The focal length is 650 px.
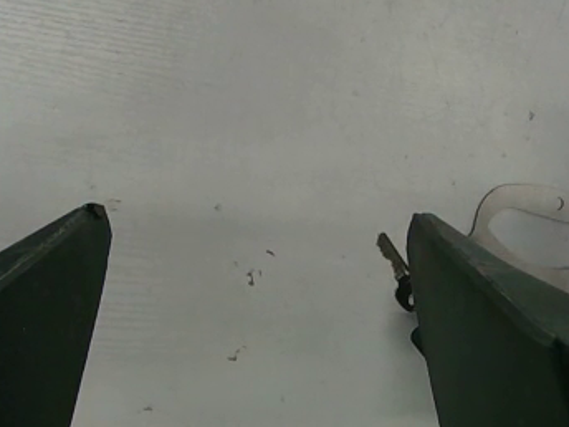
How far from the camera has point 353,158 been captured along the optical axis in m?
0.357

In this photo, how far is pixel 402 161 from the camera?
370mm

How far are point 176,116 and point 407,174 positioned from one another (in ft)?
0.453

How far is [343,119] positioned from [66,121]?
0.143 metres

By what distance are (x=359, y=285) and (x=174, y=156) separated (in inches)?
5.11

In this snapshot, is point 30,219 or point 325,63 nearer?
point 30,219

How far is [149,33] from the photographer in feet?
0.998

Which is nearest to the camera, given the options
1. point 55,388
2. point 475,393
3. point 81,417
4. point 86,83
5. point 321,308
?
point 475,393

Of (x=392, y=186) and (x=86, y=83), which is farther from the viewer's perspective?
(x=392, y=186)

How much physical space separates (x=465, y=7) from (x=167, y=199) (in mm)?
203

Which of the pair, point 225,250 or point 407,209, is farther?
point 407,209

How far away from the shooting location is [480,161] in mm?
391

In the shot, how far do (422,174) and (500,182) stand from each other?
0.057 m

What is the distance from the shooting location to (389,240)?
0.375m

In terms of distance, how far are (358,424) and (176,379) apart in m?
0.115

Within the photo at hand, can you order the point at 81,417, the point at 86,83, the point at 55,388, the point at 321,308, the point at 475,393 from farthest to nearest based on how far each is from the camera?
the point at 321,308 > the point at 81,417 > the point at 86,83 > the point at 55,388 > the point at 475,393

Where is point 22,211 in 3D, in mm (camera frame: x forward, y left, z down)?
(297, 120, -1)

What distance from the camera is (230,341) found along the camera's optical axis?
1.145 feet

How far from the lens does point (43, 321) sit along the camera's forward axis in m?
0.113

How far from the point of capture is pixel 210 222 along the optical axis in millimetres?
333

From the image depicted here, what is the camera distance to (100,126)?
30.3cm

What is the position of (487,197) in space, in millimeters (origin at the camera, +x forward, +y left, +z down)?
(397, -123, -10)

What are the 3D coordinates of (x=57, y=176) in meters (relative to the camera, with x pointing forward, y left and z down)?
(0.300, 0.106, -0.017)
